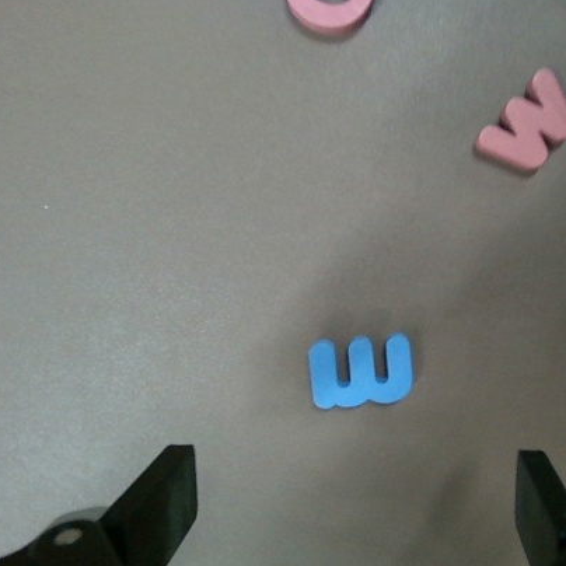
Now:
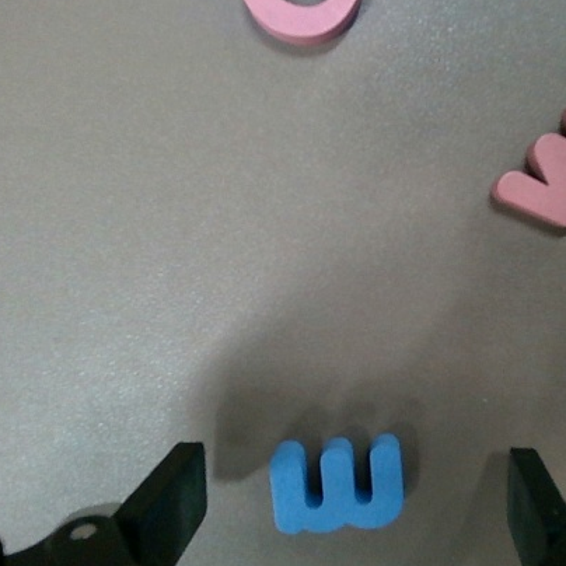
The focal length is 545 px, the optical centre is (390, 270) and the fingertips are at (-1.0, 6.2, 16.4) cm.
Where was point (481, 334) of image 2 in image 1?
[469, 253]
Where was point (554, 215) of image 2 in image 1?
[521, 159]
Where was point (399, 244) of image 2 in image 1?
[405, 185]
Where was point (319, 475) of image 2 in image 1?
[347, 363]
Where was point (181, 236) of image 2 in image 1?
[237, 180]
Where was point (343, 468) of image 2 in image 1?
[365, 358]
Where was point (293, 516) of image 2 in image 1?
[327, 394]
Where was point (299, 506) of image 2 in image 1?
[331, 386]
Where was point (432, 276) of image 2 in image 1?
[430, 210]
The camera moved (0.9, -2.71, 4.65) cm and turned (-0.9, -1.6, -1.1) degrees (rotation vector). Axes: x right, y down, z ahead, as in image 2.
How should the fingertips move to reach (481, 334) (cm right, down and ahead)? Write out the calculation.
In image 1: (469, 253)
Lens distortion: small
With the camera's turn undone = (469, 253) rotated by (0.9, 1.6, 1.1) degrees = (485, 246)
Shift in y = 246 - 334 = -88 px
Pixels from centre = 246 - 270 = -24 px
Depth = (focal length * move down - pixels from centre * move ahead) / shift = (545 * (-2.71) - (-24) * 4.65) / (-88) = (-1476.95 - (-111.6)) / (-88) = -1365.35 / (-88) = 15.5 cm
Right of the camera = (x - centre x) * depth / focal length = (481 - 390) * 15.5 / 545 = 2.6 cm
Down from the camera = (y - centre y) * depth / focal length = (334 - 270) * 15.5 / 545 = 1.8 cm
Offset = (right, down, depth) - fingertips = (2.6, 1.8, 15.5) - (-1.0, 6.2, 16.4) = (3.6, -4.4, -0.9) cm
Between the fingers? no
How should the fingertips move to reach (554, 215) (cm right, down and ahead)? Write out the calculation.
In image 1: (521, 159)
Lens distortion: small
With the camera's turn undone = (521, 159) rotated by (0.9, 1.6, 1.1) degrees = (540, 152)
Shift in y = 152 - 215 = -63 px
Pixels from centre = 152 - 270 = -118 px
Depth = (focal length * move down - pixels from centre * move ahead) / shift = (545 * (-2.71) - (-118) * 4.65) / (-63) = (-1476.95 - (-548.7)) / (-63) = -928.25 / (-63) = 14.7 cm
Right of the camera = (x - centre x) * depth / focal length = (554 - 390) * 14.7 / 545 = 4.4 cm
Down from the camera = (y - centre y) * depth / focal length = (215 - 270) * 14.7 / 545 = -1.5 cm
Offset = (right, down, depth) - fingertips = (4.4, -1.5, 14.7) - (-1.0, 6.2, 16.4) = (5.4, -7.7, -1.7) cm
Between the fingers? no
